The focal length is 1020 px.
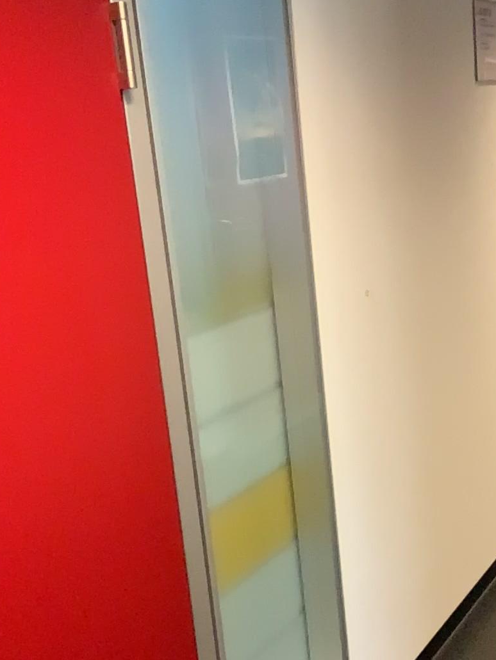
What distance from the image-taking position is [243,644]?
6.87ft

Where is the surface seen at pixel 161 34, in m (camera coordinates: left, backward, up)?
(0.15, -1.83, 0.52)

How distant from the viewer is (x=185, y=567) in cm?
171

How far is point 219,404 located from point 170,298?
37 cm

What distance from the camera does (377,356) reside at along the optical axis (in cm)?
237

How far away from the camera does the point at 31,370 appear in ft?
4.65

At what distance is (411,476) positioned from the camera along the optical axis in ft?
8.28

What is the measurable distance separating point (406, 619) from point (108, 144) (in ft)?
5.03

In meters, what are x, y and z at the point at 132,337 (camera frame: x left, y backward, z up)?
(0.18, -1.61, -0.01)

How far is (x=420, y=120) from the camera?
8.23ft

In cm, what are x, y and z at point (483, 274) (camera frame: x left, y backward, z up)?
(-68, -291, 16)

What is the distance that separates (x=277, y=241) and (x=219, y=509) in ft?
1.82

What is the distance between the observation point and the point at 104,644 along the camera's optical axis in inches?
61.1

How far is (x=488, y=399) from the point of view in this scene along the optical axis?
298 centimetres

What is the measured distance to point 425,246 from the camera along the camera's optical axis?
2553 mm
